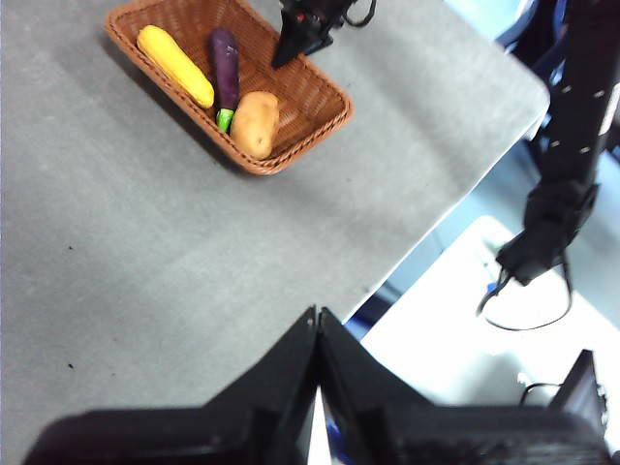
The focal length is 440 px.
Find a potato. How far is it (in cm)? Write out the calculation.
Pixel: (257, 115)
Edge pixels: (234, 118), (276, 129)
Size in the image = √((276 - 234)² + (129 - 118)²) = 43 px
Actual size ≈ 5.4 cm
Distance = focal length × actual size / size in the image = 440 × 5.4 / 43 = 55.3 cm
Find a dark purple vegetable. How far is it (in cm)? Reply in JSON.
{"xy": [223, 44], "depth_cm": 60.9}
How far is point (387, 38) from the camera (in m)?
0.787
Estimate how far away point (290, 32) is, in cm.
56.2
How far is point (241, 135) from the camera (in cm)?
53.4
